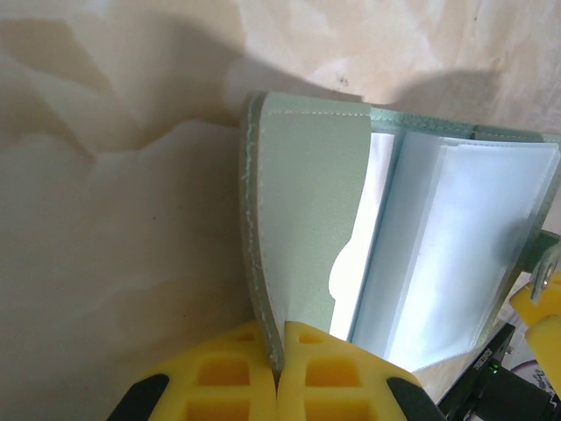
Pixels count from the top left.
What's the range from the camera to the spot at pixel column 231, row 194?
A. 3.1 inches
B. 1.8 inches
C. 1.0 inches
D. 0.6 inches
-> A
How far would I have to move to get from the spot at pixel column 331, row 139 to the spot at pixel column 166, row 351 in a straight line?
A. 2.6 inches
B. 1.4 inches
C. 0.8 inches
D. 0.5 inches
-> A
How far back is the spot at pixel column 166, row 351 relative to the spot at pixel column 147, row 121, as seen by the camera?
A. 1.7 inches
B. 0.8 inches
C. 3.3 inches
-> B
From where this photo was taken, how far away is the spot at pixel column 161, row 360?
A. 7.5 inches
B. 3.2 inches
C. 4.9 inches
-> B
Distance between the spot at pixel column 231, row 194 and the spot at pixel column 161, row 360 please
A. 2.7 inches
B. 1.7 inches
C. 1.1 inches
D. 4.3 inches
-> B
